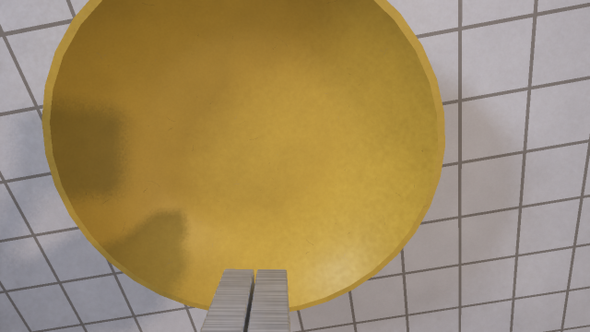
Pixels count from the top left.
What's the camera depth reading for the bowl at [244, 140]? 7.2 in.
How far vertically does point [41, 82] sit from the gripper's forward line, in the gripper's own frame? 1.2 in up.
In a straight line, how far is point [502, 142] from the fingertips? 6.3 in.
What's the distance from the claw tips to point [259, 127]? 4.1 in.
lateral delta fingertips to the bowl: 0.7 in left.
